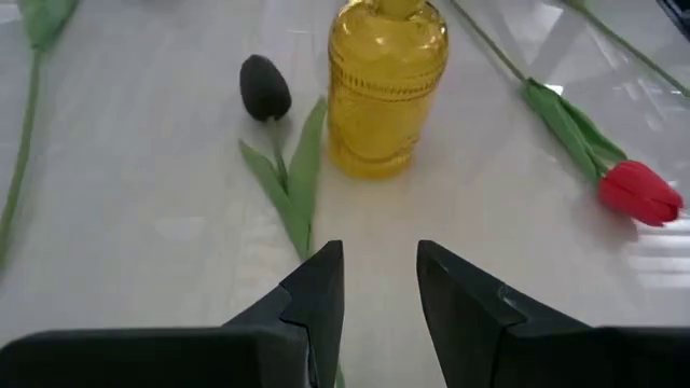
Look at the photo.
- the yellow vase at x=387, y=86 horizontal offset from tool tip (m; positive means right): +0.01
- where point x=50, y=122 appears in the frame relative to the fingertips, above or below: above
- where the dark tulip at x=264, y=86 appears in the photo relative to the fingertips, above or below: above
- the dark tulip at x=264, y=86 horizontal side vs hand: left
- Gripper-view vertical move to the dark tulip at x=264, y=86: up
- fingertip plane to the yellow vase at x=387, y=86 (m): 0.09
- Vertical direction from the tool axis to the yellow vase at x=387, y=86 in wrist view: up
